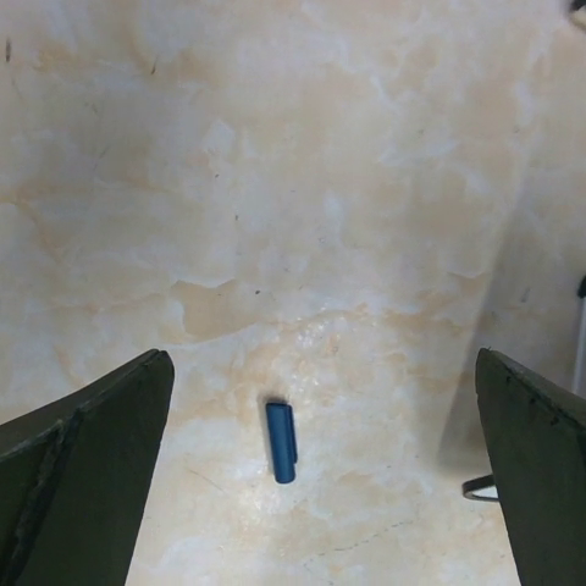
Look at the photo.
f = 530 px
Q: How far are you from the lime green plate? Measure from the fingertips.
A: Lime green plate not found.
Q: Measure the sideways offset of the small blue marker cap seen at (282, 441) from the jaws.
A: Left by 0.8 inches.
